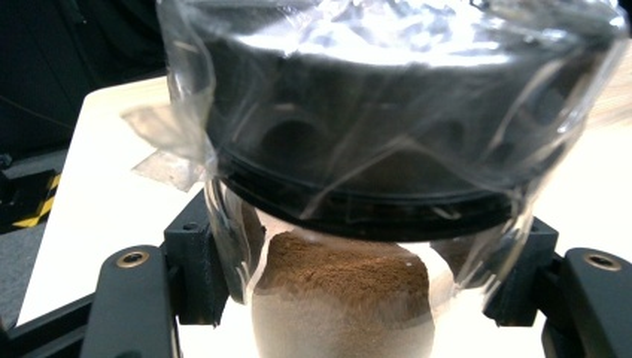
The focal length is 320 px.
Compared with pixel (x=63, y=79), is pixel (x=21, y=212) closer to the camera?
Yes.
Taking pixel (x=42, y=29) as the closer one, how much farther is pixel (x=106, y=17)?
Approximately 59cm.
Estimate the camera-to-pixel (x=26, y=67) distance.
Approximately 120cm.
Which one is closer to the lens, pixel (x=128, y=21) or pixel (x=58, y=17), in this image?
Pixel (x=58, y=17).
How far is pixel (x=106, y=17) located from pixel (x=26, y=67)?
Approximately 74cm.
